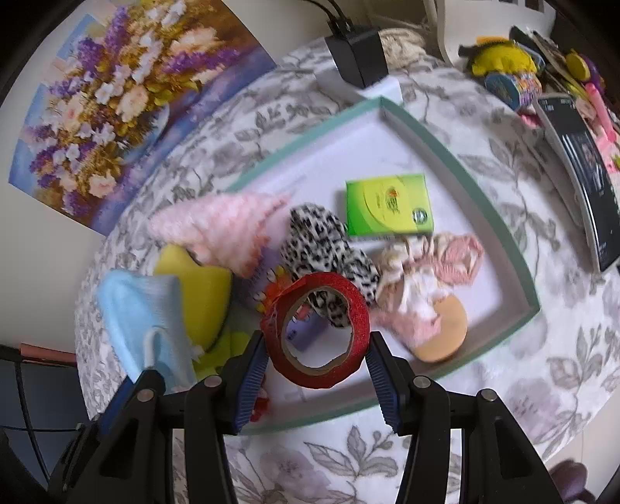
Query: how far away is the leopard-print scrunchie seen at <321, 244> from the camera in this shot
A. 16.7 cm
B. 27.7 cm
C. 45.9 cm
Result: A. 16.7 cm
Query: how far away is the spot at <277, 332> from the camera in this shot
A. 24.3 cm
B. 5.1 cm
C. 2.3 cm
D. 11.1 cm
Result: D. 11.1 cm
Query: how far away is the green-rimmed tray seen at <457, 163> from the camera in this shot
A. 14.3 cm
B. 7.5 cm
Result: A. 14.3 cm
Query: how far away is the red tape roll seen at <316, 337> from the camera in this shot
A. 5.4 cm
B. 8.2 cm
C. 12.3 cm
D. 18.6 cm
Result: D. 18.6 cm
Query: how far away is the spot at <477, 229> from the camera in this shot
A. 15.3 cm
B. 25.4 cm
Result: A. 15.3 cm
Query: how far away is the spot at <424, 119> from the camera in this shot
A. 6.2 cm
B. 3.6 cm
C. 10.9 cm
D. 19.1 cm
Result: D. 19.1 cm
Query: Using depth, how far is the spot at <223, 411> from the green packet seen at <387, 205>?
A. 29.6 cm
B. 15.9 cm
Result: B. 15.9 cm
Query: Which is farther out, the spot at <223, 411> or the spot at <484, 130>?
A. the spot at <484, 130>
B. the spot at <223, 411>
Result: A. the spot at <484, 130>
